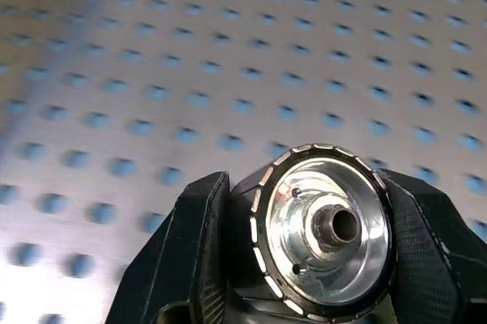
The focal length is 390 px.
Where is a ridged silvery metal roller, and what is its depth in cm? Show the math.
Location: (310, 249)
Edges: (309, 145), (309, 318)
Size in the image = 318 - 145 = 173 px
True size ~ 3.8 cm
Depth = focal length * true size / size in the image = 390 * 3.8 / 173 = 8.6 cm
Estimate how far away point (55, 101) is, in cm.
13.6
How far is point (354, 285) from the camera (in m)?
0.085
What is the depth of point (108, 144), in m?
0.127
